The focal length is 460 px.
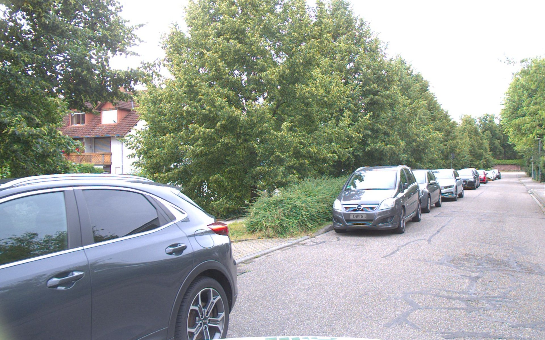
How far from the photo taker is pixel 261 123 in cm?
1428

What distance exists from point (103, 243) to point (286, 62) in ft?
45.8

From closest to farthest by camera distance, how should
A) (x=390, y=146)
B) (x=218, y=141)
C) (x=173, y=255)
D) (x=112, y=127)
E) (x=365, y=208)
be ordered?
1. (x=173, y=255)
2. (x=365, y=208)
3. (x=218, y=141)
4. (x=390, y=146)
5. (x=112, y=127)

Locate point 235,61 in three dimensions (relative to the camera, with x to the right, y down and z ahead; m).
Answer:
(-1.46, -3.52, 16.03)

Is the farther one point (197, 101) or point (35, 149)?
point (197, 101)

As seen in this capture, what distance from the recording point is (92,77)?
7823 millimetres

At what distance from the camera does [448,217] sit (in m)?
14.2

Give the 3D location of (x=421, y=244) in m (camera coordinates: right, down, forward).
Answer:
(2.92, 1.48, 9.27)

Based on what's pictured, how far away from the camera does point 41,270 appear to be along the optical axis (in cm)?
252

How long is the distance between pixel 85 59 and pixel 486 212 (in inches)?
527

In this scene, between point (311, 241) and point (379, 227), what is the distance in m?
1.61

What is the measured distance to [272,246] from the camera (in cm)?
974

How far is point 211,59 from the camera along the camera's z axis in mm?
14729

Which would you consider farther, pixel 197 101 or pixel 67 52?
pixel 197 101

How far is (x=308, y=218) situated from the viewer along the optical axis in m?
11.9

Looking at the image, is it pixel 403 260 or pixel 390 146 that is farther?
pixel 390 146

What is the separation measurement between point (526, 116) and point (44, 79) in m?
16.7

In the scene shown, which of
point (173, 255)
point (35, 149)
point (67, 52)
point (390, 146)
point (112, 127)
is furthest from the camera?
point (112, 127)

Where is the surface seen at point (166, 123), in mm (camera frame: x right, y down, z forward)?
(-3826, -1434, 15905)

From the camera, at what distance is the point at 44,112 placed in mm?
8245

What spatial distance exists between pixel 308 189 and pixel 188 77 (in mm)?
5270

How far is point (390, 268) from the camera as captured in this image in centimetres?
703

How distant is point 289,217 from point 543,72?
11267mm
